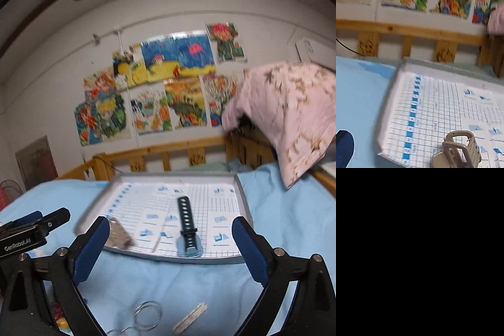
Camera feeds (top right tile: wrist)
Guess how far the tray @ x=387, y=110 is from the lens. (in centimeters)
approximately 30.0 centimeters
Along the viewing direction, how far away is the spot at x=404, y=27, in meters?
approximately 1.041 meters
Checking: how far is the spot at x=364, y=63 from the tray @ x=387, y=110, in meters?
approximately 0.157 meters
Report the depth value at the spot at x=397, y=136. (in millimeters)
approximately 279 millimeters
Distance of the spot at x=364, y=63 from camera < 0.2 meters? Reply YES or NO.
NO
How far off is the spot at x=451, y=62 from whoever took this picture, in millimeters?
approximately 1127 millimeters
